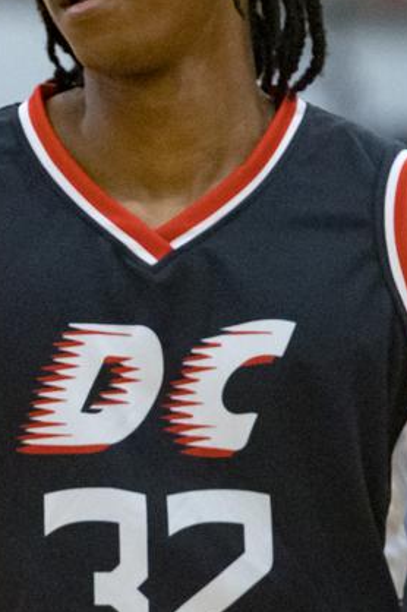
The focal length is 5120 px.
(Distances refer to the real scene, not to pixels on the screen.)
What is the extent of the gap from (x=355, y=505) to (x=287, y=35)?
0.96 m

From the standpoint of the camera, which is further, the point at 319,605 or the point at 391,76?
the point at 391,76

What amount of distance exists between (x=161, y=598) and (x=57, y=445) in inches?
9.4

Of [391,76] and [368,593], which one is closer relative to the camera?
[368,593]

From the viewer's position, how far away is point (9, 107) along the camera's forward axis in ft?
22.5

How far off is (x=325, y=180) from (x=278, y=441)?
45cm

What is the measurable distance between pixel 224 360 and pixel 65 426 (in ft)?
0.68

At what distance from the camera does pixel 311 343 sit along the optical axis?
20.2 feet

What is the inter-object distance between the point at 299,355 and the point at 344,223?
246 mm

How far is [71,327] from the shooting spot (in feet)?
20.4

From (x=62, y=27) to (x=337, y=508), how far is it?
732 mm

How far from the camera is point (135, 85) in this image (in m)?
6.55

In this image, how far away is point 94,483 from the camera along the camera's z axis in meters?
6.07

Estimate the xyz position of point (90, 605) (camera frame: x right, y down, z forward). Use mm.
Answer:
(-134, 353, 6035)

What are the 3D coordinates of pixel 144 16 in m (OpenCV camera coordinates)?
(-0.07, -0.36, 6.36)

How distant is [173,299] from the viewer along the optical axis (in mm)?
6221

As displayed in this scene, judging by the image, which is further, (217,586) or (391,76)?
(391,76)

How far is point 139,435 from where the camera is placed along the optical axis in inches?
239

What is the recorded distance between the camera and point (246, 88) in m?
6.70

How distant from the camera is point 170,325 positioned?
6.19 metres

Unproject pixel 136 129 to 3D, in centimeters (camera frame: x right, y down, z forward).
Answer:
(-9, -23, 657)
